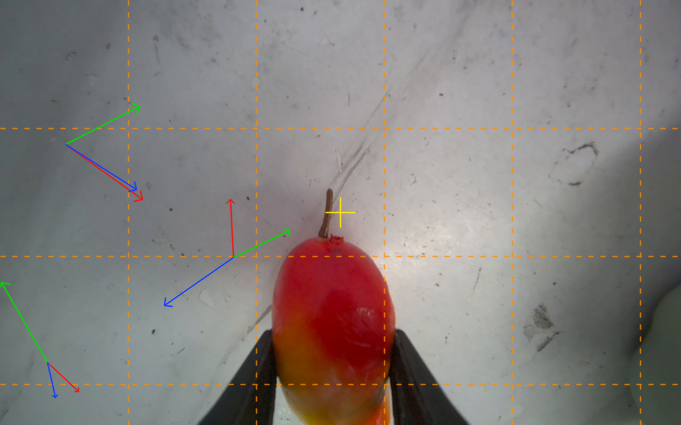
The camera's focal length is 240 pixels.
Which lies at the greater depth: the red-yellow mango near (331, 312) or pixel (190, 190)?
Pixel (190, 190).

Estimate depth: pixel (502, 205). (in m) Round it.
0.12 m.

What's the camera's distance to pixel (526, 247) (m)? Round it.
0.13 m.

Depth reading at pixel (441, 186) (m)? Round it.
0.12 m.

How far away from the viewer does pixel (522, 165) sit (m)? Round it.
0.12 m.

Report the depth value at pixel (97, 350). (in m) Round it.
0.14 m.

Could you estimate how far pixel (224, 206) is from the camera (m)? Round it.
0.12 m.

